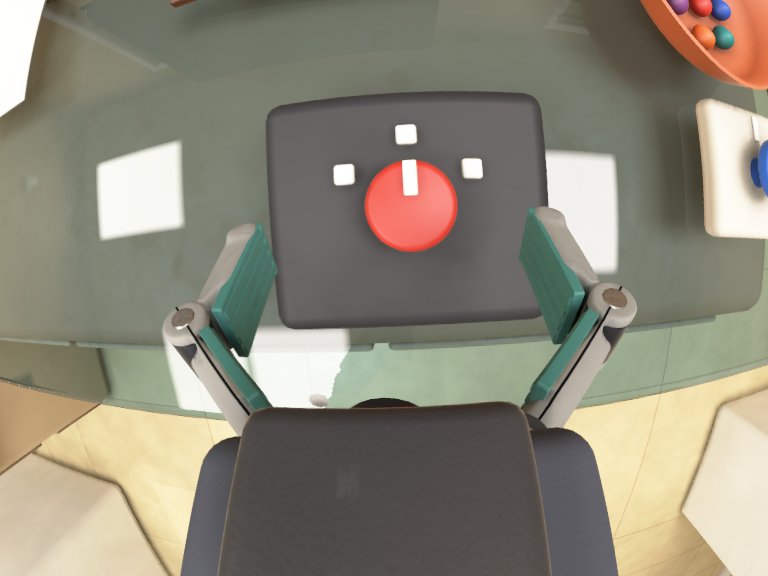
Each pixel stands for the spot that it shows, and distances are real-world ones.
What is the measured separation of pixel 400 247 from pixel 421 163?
4.5 centimetres

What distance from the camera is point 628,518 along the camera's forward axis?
44.52 inches

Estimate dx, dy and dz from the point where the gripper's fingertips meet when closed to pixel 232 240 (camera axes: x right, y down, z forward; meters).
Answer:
(-0.057, 0.002, -0.014)

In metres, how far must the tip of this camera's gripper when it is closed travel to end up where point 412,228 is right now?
0.052

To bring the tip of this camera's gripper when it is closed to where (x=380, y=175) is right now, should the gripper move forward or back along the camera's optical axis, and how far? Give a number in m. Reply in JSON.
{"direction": "forward", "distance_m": 0.046}

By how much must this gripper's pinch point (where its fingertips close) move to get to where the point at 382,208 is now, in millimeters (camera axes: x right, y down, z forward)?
(-5, -22, 49)

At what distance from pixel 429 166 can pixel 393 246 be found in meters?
0.045

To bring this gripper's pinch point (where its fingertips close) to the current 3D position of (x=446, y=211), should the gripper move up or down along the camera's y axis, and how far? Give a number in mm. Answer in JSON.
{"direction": "up", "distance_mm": 20}

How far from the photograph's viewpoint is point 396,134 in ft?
0.655

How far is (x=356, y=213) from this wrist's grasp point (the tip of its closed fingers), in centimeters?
8.6

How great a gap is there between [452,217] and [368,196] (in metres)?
0.044

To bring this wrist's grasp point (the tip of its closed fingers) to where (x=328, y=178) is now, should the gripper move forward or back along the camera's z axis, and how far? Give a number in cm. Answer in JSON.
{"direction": "forward", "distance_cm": 7.6}

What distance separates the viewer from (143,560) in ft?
3.911

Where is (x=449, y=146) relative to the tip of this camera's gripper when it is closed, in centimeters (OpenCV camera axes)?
(3.4, -6.5, 6.9)

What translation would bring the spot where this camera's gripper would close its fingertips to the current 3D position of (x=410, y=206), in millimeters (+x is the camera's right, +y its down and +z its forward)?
(9, -22, 48)

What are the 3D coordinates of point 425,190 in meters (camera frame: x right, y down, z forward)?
(0.021, -0.049, 0.181)

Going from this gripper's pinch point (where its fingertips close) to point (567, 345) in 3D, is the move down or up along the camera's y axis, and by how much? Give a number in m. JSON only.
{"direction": "down", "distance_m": 0.033}

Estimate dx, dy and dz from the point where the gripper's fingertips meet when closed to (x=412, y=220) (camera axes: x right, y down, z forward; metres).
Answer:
(0.010, -0.015, 0.049)

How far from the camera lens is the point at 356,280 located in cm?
22.2

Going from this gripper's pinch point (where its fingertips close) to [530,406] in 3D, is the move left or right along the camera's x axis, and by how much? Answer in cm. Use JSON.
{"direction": "right", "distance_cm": 3.0}
